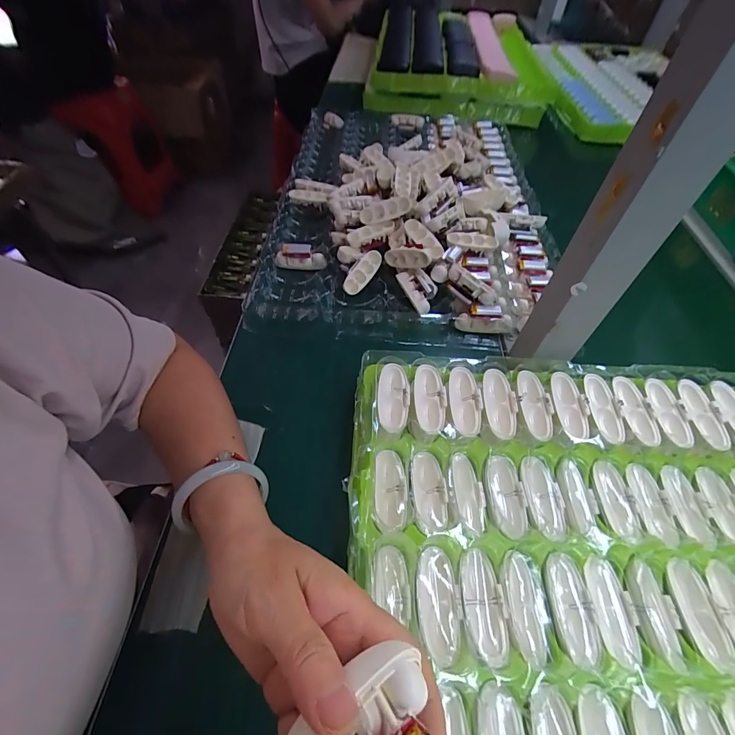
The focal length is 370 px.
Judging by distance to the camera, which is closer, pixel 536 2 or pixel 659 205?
pixel 659 205

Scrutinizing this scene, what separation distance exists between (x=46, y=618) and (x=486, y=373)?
0.332 m

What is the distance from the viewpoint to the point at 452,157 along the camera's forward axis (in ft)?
1.848

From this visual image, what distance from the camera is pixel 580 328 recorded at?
321mm

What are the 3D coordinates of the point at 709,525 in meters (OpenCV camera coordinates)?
(0.274, 0.127, 0.300)

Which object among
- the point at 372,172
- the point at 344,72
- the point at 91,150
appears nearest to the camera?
the point at 372,172

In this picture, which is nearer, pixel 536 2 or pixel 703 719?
pixel 703 719

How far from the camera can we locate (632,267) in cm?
27.3

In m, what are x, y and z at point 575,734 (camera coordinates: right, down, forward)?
(0.121, 0.213, 0.217)

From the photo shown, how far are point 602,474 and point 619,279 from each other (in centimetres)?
15.6

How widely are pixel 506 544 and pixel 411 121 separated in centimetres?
76.7

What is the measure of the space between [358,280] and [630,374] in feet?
0.972

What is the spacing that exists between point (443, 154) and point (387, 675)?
2.034ft

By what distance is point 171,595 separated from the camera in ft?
0.942

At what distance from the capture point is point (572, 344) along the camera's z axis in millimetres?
335

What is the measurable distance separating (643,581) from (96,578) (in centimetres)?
35.5

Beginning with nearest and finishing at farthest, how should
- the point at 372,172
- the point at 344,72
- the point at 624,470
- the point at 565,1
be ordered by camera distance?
the point at 624,470 < the point at 372,172 < the point at 344,72 < the point at 565,1

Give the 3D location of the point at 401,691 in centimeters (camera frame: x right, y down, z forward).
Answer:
(1.3, 12.3, 14.2)

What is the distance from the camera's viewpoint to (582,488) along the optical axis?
1.021 feet

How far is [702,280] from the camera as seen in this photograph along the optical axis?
2.064 feet

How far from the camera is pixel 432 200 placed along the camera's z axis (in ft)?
1.519

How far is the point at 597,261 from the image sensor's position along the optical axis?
0.882ft
